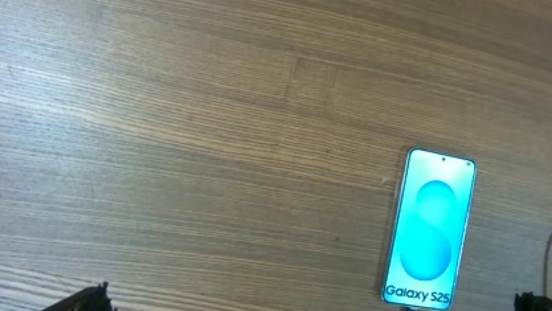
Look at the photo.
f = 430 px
How far is the point at <240, 99> located from the phone near <429, 230> (inches)?
=> 8.3 in
How far is the point at <287, 249> located from the point at <205, 278> (inches)?
=> 2.9 in
How far is the point at <140, 290> located from the point at <508, 179> (inches)?
=> 14.0 in
How far is the point at <523, 17> located from the point at <207, 237> (inches)?
=> 14.7 in
Depth reading at the phone near <429, 230> (inches)?
=> 15.2 in
From the camera, how far is the point at <207, 237> (inches)?
=> 14.8 in
How far back from the lens is the point at <287, 249> (inches)?
=> 15.0 in
depth of the point at <523, 17>
(Unit: inches)
=> 16.1 in
